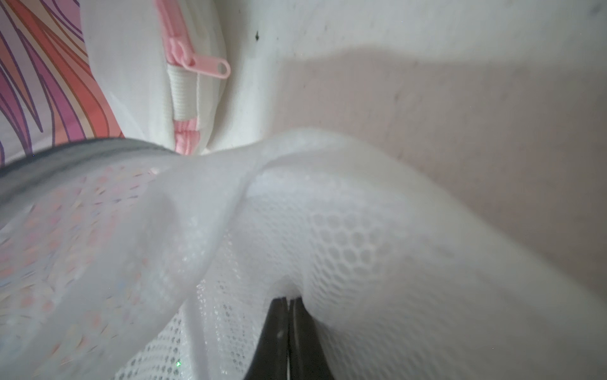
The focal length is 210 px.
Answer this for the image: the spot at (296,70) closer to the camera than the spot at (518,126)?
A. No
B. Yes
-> A.
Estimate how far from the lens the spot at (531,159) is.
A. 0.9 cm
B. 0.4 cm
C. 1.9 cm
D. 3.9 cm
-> D.
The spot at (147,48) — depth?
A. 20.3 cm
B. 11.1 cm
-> B.
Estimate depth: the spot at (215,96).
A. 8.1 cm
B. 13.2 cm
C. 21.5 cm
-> B.
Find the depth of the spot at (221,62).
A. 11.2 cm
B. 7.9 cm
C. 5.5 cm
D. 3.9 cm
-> A.
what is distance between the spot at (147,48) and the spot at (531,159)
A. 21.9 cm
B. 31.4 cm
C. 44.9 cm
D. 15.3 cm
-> D.
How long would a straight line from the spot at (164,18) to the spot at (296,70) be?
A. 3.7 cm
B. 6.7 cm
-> B.
